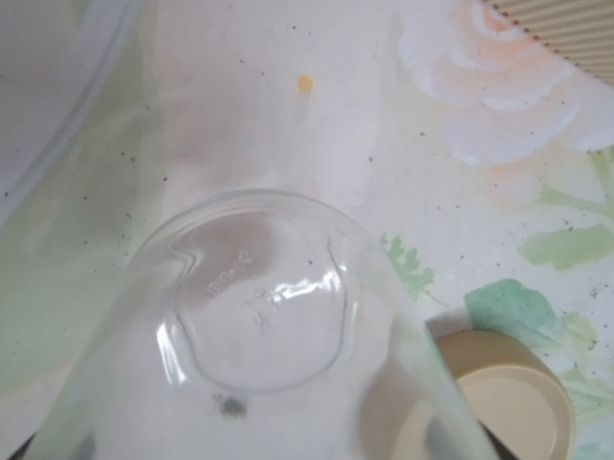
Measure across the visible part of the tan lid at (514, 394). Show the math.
Actual span ≈ 7.1 cm
Opposite edges: (453, 334), (571, 451)
Span in pixels = √((571 - 453)² + (451 - 334)²) = 166 px
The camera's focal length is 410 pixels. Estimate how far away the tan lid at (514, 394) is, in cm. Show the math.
Depth = focal length · actual span / span in pixels = 410 · 7.1 / 166 = 17.5 cm
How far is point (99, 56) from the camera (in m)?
0.15
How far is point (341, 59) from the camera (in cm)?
15.6
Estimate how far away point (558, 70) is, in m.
0.17
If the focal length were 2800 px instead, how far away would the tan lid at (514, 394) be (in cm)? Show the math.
Depth = focal length · actual span / span in pixels = 2800 · 7.1 / 166 = 119.8 cm
